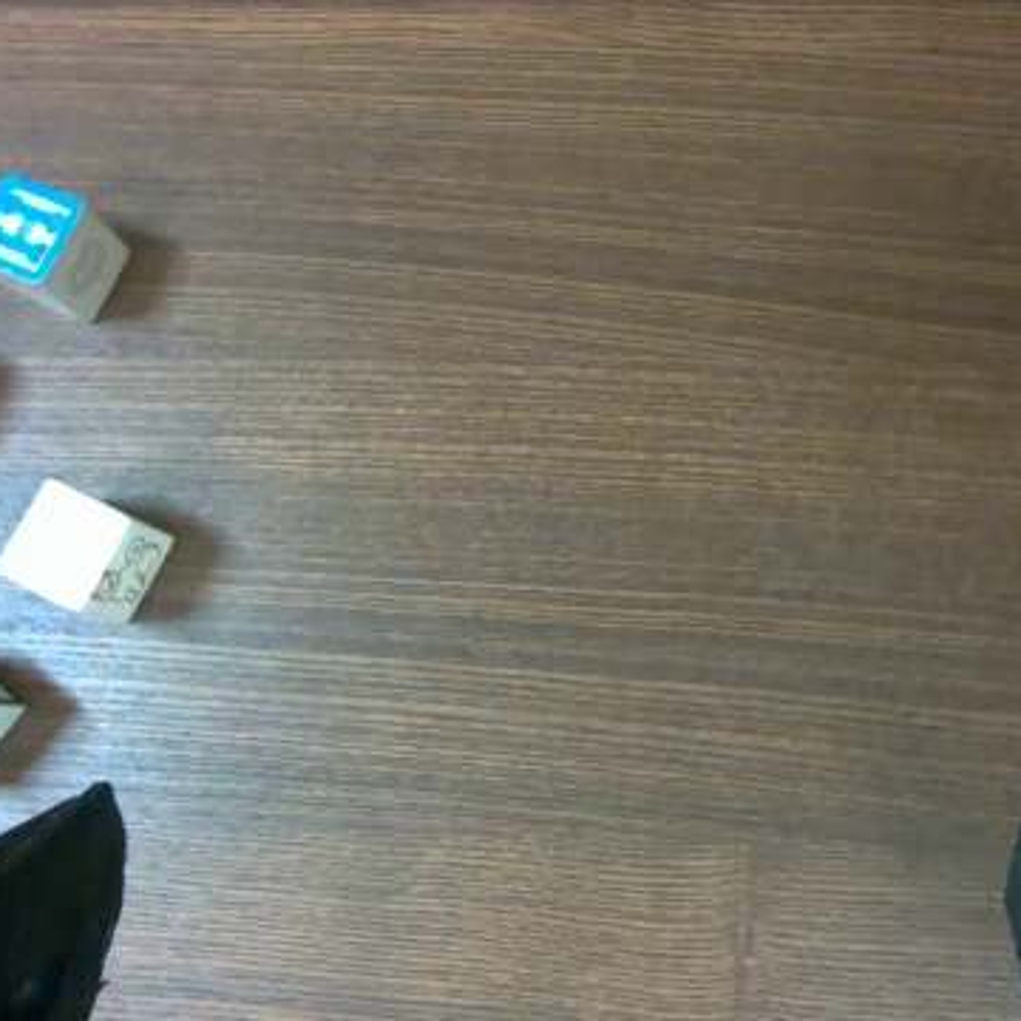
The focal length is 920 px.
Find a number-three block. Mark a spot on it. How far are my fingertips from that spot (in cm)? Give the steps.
Where the fingertips would meet: pixel (565, 845), depth ≈ 9.5 cm
Number-three block: pixel (43, 242), depth ≈ 28.4 cm
Forward = object depth - fingertip depth = 28.4 - 9.5 = 18.9 cm
Right of the fingertips ≈ -16.3 cm
Down from the fingertips ≈ -11.7 cm
Straight-line distance = sqrt(forward^2 + right^2 + down^2) = sqrt(18.9^2 + (-16.3)^2 + (-11.7)^2) = 27.6 cm
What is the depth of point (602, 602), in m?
0.283
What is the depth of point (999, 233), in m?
0.308
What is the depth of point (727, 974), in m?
0.256
